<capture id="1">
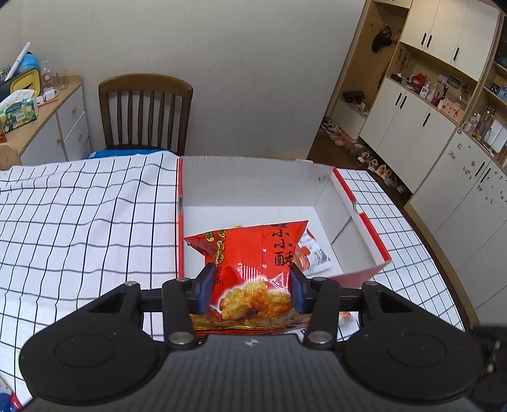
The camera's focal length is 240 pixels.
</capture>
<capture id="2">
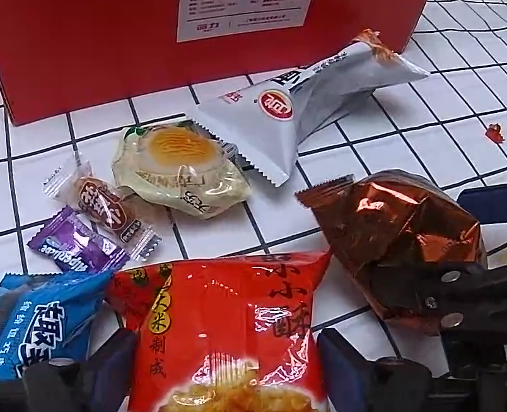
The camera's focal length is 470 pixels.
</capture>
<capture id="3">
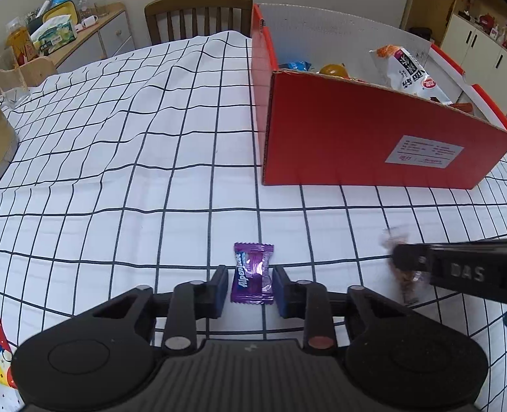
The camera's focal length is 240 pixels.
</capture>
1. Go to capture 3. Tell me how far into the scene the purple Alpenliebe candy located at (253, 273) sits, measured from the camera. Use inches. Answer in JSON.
{"result_in": 5.9}
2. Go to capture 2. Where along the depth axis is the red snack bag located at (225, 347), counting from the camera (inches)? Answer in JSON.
{"result_in": 5.3}
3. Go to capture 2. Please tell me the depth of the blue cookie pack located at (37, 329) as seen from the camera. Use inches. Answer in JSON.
{"result_in": 5.8}
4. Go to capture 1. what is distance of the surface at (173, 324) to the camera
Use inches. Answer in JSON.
{"result_in": 2.6}
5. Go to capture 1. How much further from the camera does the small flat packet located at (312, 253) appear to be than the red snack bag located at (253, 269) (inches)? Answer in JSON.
{"result_in": 8.9}
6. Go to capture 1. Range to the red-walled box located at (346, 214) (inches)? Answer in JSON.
{"result_in": 14.9}
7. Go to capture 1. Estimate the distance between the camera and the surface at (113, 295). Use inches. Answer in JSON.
{"result_in": 3.2}
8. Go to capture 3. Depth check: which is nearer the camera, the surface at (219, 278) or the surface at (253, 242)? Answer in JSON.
{"result": "surface at (219, 278)"}
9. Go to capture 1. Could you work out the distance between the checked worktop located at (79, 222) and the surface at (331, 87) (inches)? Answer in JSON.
{"result_in": 50.6}
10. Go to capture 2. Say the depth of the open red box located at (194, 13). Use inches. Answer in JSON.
{"result_in": 9.1}
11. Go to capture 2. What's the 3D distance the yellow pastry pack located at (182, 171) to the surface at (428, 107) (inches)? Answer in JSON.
{"result_in": 7.4}
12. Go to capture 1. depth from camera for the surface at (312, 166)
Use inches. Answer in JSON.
{"result_in": 15.9}
